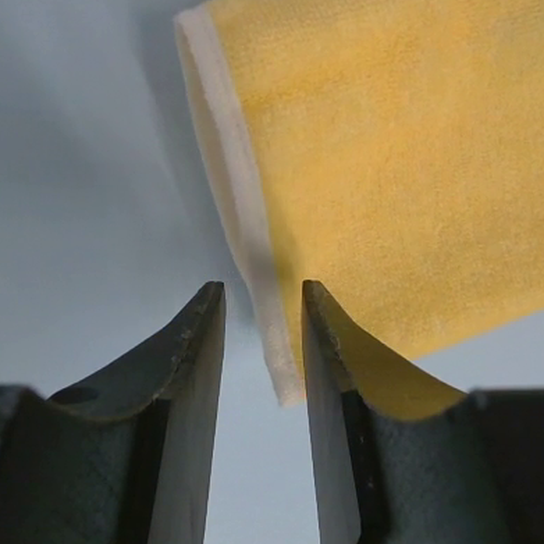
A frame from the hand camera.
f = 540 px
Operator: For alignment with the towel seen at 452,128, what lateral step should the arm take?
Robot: 5.5 centimeters right
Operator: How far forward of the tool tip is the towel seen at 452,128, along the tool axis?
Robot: 3.7 centimeters
